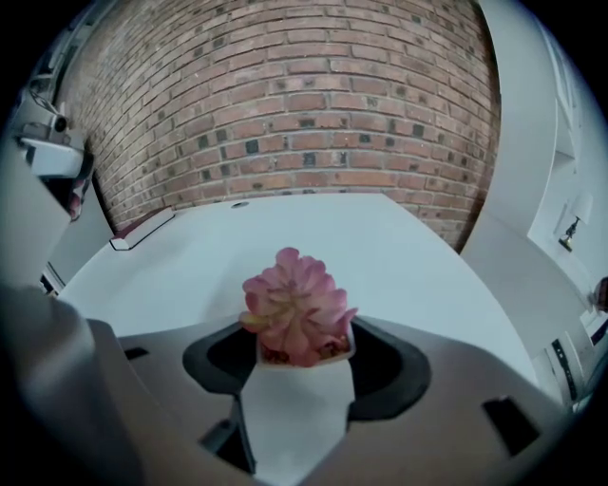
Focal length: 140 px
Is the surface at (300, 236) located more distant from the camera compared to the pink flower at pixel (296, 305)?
Yes.
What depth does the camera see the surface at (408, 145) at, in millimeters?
Approximately 358 mm.
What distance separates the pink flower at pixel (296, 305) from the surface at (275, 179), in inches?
About 17.9 in, straight-line.
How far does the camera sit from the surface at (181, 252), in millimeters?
Maybe 248 mm.
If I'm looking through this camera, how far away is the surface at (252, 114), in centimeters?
I'd estimate 32.9 cm.
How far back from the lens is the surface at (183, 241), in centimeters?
The camera is 28.1 cm from the surface at (183, 241).
